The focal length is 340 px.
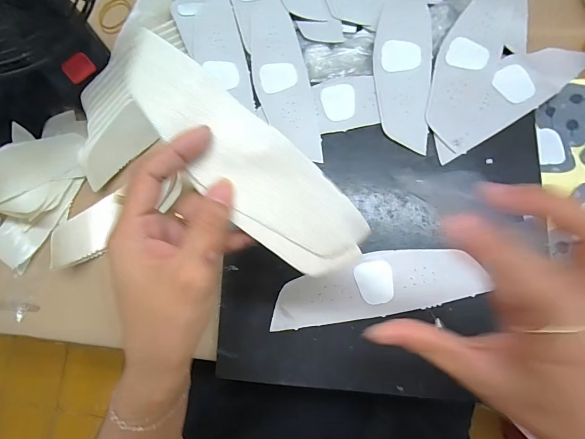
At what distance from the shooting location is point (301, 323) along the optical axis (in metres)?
0.324

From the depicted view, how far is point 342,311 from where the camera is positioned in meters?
0.326

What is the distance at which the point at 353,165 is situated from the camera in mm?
353

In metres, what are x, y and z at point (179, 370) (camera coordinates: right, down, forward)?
(-0.063, 0.084, 0.185)

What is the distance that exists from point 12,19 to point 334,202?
326mm

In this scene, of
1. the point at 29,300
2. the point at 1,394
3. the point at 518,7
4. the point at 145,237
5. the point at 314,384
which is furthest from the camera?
the point at 1,394

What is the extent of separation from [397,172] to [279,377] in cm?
22.6

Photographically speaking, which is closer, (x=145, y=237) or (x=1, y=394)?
(x=145, y=237)

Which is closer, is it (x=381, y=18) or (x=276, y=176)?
(x=276, y=176)

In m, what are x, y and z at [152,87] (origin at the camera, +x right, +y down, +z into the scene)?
(-0.082, -0.077, 0.193)

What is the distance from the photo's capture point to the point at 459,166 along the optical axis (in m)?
0.348

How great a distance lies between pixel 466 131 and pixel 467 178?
0.155 ft

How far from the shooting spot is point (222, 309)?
1.077 feet

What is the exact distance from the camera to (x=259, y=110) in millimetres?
364

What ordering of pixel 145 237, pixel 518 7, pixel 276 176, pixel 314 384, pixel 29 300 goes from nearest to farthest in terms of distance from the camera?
pixel 145 237 → pixel 276 176 → pixel 314 384 → pixel 29 300 → pixel 518 7

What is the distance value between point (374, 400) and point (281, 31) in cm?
43.1

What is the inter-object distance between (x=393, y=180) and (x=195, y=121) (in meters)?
0.218

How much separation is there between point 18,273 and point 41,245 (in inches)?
1.54

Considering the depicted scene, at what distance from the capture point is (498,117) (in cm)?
35.3

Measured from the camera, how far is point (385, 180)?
349mm

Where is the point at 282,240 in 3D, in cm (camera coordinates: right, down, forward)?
(-0.7, 1.3, 20.7)

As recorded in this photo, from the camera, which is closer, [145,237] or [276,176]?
[145,237]

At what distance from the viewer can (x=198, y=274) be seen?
169 millimetres
